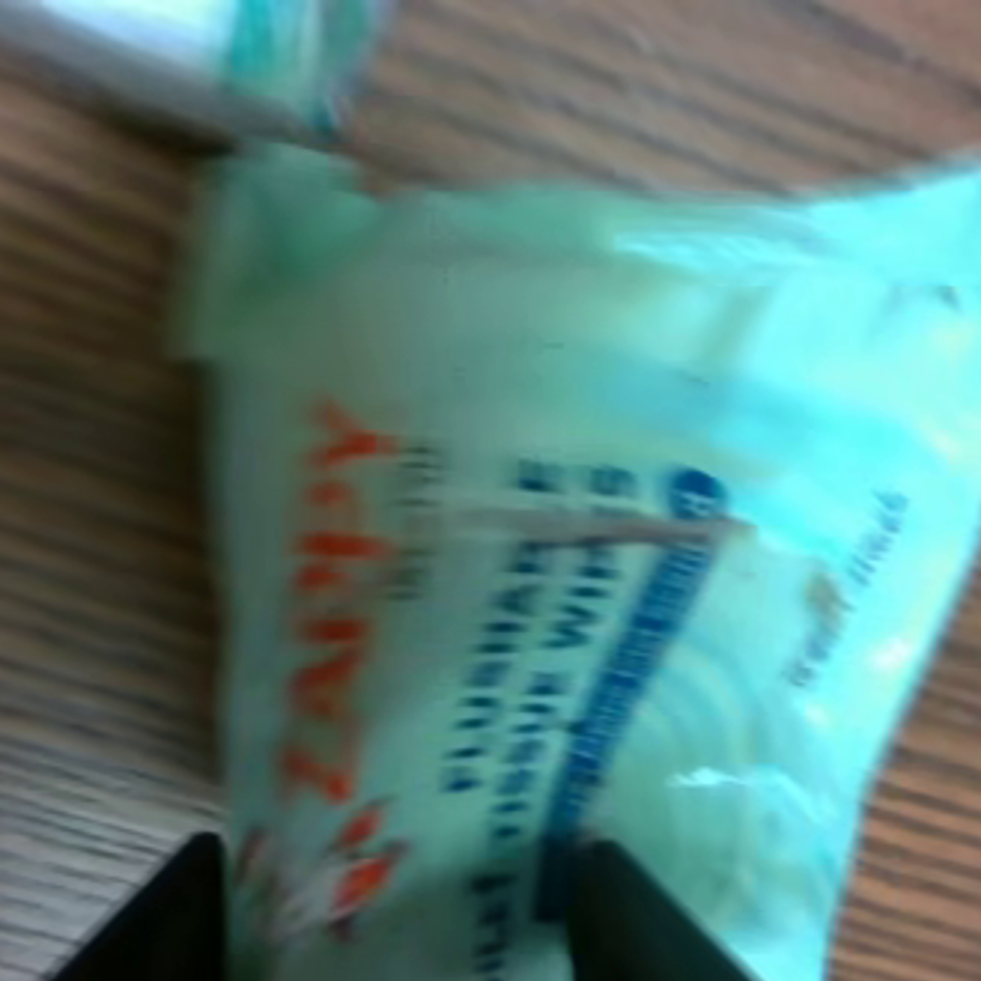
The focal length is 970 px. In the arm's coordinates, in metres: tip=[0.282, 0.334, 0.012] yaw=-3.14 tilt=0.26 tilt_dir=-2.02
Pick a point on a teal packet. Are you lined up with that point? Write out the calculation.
Teal packet: pixel (618, 421)
Spot straight below the gripper: (412, 888)
Offset right in the picture ~ 0.019 m
Offset up in the picture ~ 0.046 m
Picture right, in the arm's axes = (cos(yaw), sin(yaw)) = (cos(-3.14), sin(-3.14)) = (-1.000, -0.002)
Picture up, in the arm's axes = (-sin(yaw), cos(yaw)) = (0.002, -1.000)
Move = offset right * picture right + offset up * picture up = 0.019 * (-1.000, -0.002) + 0.046 * (0.002, -1.000) = (-0.019, -0.046) m
Goal = tip + move = (0.282, 0.334) + (-0.019, -0.046) = (0.263, 0.288) m
Distance to move = sqrt((-0.019)**2 + (-0.046)**2) = 0.050 m
Lined up (within 0.02 m)? 0.050 >= 0.02, so no
